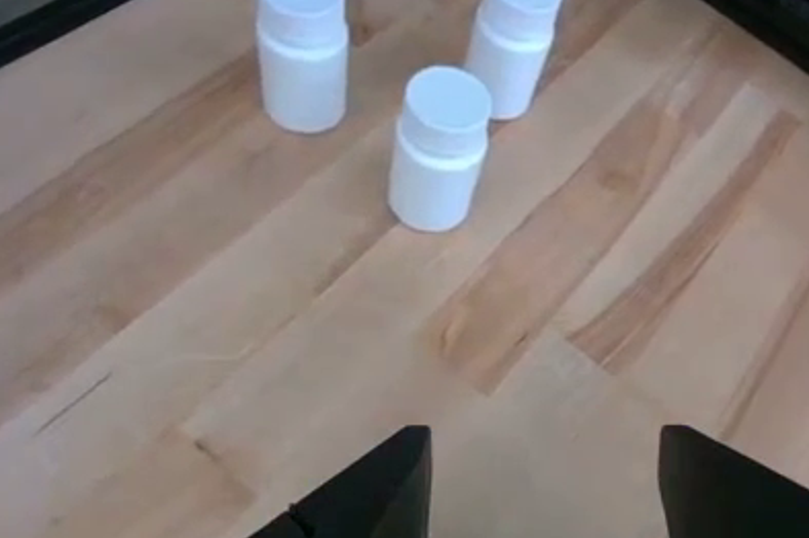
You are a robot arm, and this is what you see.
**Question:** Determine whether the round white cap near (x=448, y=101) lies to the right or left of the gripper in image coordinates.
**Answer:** left

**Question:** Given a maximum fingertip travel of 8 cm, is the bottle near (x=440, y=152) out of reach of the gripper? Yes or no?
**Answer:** yes

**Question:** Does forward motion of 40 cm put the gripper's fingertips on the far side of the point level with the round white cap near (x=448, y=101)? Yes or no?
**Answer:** yes

